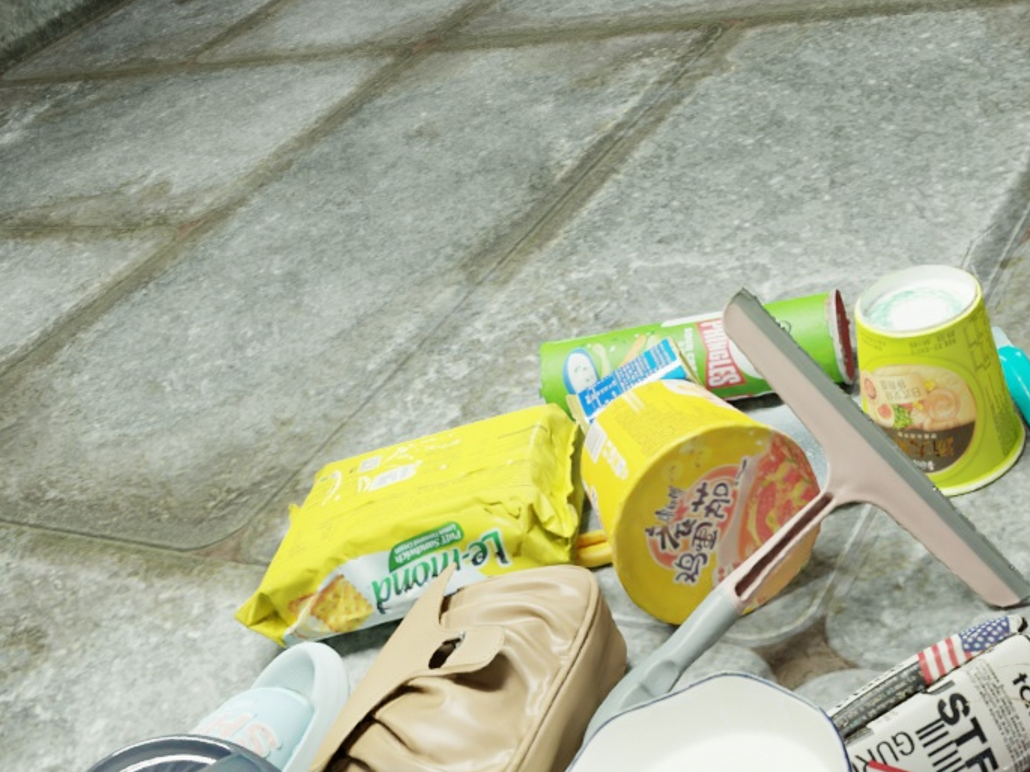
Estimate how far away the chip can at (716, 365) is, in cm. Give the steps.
Edge pixels: (540, 386), (852, 337)
Actual size across the line of sight ~ 23.9 cm
Size in pixels = sqrt((852 - 540)**2 + (386 - 337)**2) = 316 px
Focal length ~ 1380 px
Depth = focal length * actual size / size in pixels = 1380 * 23.9 / 316 = 104.4 cm
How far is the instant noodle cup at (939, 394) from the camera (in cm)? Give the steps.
Edge pixels: (897, 270), (966, 493)
Actual size across the line of sight ~ 15.4 cm
Size in pixels = sqrt((966 - 897)**2 + (493 - 270)**2) = 233 px
Depth = focal length * actual size / size in pixels = 1380 * 15.4 / 233 = 91.2 cm
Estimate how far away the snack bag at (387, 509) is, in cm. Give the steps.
Edge pixels: (234, 615), (582, 511)
Actual size across the line of sight ~ 25.3 cm
Size in pixels = sqrt((582 - 234)**2 + (615 - 511)**2) = 363 px
Depth = focal length * actual size / size in pixels = 1380 * 25.3 / 363 = 96.2 cm
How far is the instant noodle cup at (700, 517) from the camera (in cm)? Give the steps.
Edge pixels: (629, 597), (795, 441)
Actual size across the line of sight ~ 14.4 cm
Size in pixels = sqrt((795 - 629)**2 + (597 - 441)**2) = 228 px
Depth = focal length * actual size / size in pixels = 1380 * 14.4 / 228 = 87.2 cm
